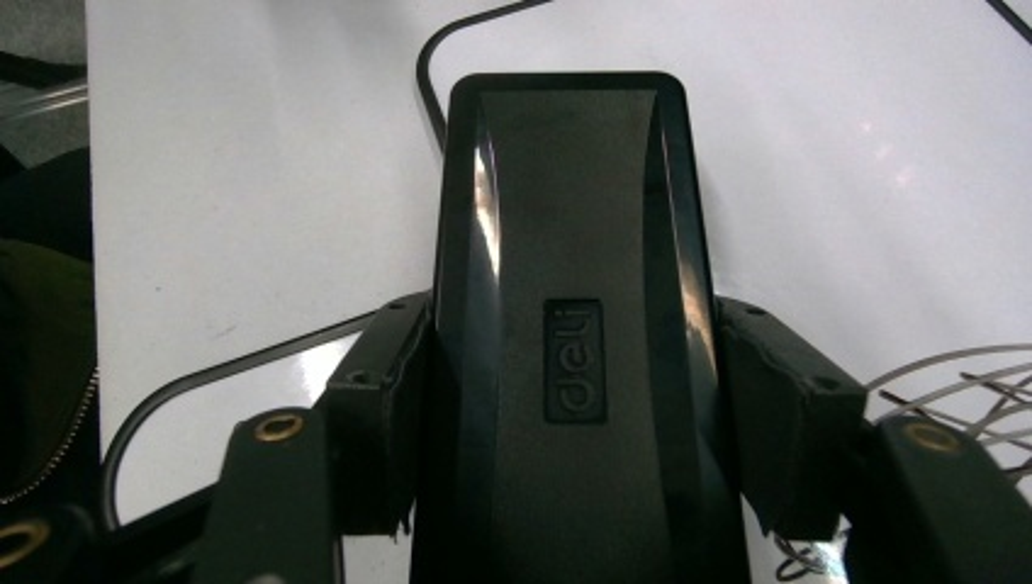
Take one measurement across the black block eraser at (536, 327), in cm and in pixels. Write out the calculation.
Actual size ≈ 4.1 cm
Edge pixels: (436, 327), (711, 327)
Apparent size = 711 - 436 = 275 px
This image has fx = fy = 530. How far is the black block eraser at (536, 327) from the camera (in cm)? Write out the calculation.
Distance = focal length × actual size / apparent size = 530 × 4.1 / 275 = 7.9 cm
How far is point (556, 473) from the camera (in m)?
0.070
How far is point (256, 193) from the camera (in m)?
0.144
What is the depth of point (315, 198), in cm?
14.2
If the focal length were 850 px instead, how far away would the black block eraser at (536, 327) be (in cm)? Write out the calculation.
Distance = focal length × actual size / apparent size = 850 × 4.1 / 275 = 12.7 cm
